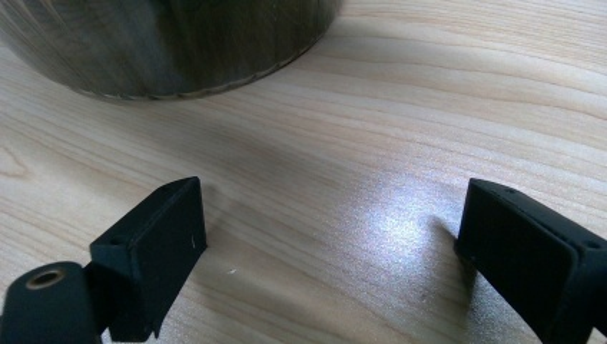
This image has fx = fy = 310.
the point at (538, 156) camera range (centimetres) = 11.7
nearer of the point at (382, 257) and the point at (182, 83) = point at (382, 257)
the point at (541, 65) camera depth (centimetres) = 14.0
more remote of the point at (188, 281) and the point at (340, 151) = point at (340, 151)
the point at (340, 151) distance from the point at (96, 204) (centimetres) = 8.8
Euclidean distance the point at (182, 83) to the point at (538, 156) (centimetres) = 13.9
